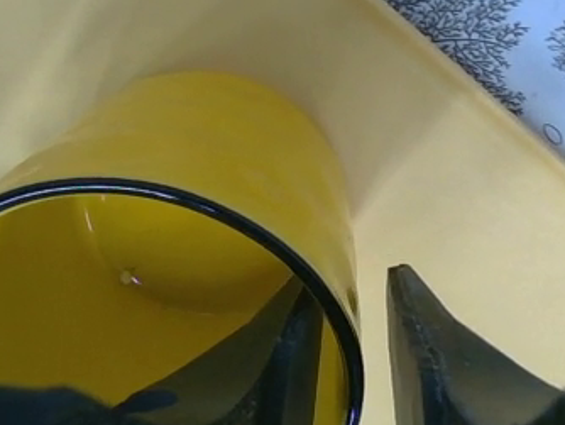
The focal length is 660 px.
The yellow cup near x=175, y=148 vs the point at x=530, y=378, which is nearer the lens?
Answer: point at x=530, y=378
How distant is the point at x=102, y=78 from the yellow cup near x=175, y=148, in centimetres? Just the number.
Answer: 7.2
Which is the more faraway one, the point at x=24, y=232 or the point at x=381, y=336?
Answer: point at x=381, y=336
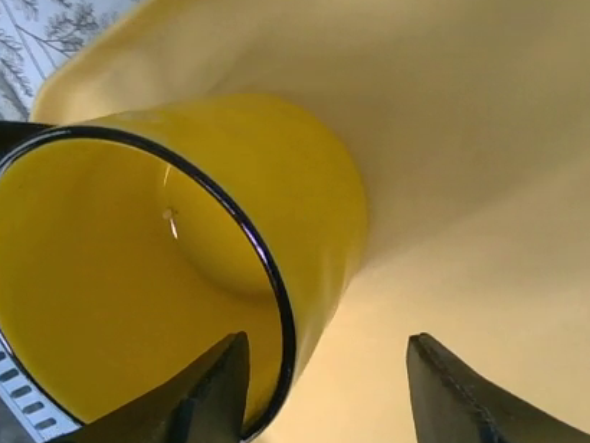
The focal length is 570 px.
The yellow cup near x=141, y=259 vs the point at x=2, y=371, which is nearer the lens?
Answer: yellow cup near x=141, y=259
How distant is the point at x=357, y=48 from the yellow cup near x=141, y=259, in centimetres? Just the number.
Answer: 10.0
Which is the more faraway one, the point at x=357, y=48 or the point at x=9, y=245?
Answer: point at x=357, y=48
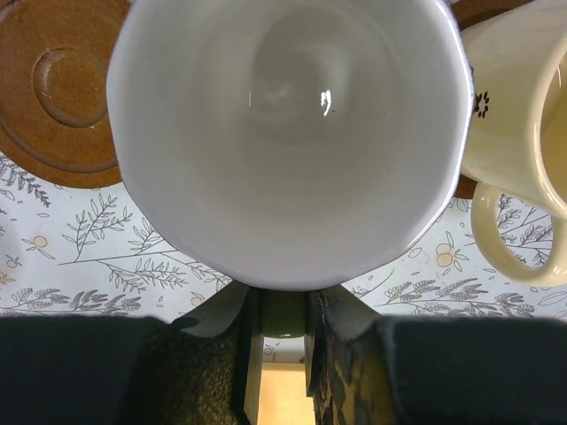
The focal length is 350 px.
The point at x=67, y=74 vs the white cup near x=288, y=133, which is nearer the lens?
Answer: white cup near x=288, y=133
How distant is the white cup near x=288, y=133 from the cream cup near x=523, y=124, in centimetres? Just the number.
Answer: 7.1
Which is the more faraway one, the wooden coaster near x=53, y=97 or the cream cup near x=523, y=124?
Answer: wooden coaster
